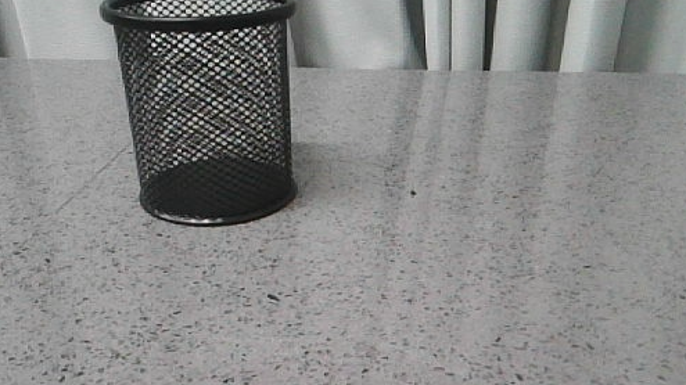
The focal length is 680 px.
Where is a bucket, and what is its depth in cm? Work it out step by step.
Pixel: (204, 103)
Endpoints: (126, 107), (289, 105)
Size in the image = sqrt((289 - 126)**2 + (107 - 105)**2) = 163 px
Physical size ~ 7.8 cm
Distance from the camera = focal length * physical size / size in the image = 680 * 7.8 / 163 = 32.5 cm
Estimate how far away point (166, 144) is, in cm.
32.7
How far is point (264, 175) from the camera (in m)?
0.341
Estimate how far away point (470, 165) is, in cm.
39.4
